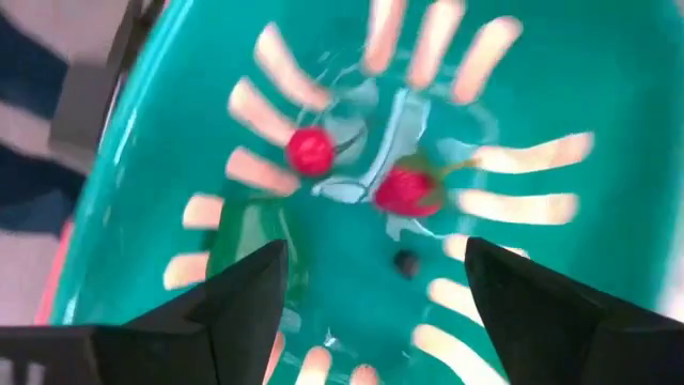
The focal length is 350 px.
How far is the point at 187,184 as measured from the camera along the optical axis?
0.458 ft

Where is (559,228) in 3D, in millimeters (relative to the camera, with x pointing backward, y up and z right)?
(-138, -14, 85)

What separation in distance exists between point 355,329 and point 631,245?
5.23 inches

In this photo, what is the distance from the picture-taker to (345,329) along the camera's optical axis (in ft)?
0.623

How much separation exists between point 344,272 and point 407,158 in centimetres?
7.2

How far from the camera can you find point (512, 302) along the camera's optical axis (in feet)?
0.264

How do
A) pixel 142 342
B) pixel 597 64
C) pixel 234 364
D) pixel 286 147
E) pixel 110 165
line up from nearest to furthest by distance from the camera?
pixel 142 342
pixel 234 364
pixel 110 165
pixel 597 64
pixel 286 147

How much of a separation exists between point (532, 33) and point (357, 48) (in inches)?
3.48

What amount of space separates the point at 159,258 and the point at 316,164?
85mm

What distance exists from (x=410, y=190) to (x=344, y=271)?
0.061m

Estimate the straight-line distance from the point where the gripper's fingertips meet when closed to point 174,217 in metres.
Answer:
0.085

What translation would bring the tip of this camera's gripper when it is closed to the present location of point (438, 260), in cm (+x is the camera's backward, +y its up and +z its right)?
(-8.2, -1.9, 3.9)

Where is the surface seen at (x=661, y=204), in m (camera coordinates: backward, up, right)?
(-0.097, -0.003, 0.088)

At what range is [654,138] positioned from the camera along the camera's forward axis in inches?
4.20

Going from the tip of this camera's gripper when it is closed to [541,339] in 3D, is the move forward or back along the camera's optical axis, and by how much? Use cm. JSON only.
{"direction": "back", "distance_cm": 3.8}

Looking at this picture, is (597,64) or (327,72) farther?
(327,72)

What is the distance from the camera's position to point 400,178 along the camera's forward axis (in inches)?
6.63

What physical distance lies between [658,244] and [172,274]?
0.551 feet

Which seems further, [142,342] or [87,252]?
[87,252]

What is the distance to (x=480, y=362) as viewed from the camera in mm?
186

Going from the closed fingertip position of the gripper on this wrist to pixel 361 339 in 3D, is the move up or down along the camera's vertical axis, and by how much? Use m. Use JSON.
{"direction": "down", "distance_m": 0.061}

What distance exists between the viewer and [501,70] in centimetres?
17.3

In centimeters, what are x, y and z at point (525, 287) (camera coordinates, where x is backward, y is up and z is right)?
(-7.5, -2.0, 3.9)

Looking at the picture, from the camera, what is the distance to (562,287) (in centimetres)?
7.1

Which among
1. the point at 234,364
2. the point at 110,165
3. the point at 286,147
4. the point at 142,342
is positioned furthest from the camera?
the point at 286,147

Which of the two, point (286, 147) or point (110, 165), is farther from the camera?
point (286, 147)

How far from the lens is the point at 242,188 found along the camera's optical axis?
17.8cm
